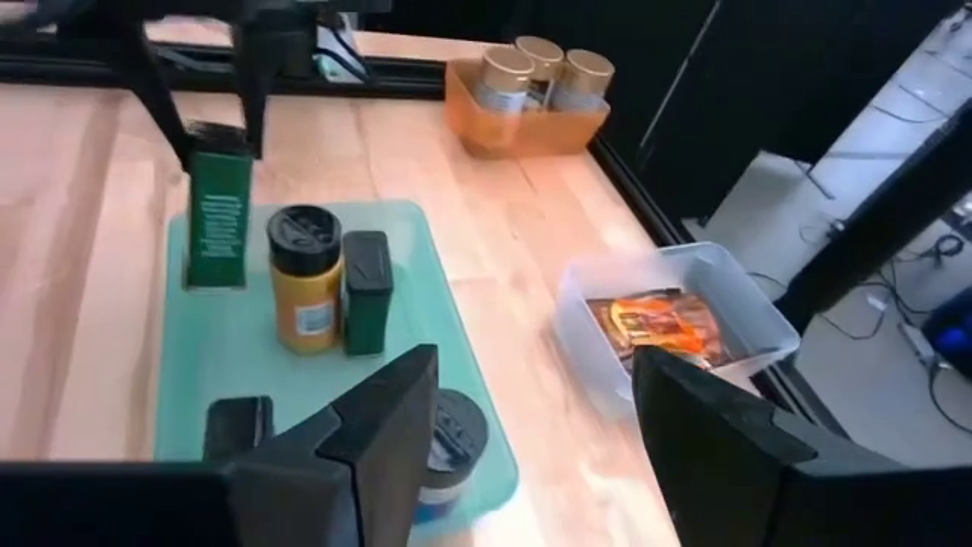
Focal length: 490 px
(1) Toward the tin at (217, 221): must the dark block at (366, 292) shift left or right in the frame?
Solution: left
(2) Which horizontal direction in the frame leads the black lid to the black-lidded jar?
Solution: right
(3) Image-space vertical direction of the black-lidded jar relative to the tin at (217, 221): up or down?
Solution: down
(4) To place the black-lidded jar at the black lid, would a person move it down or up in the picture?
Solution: up
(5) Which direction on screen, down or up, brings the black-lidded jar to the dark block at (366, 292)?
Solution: up
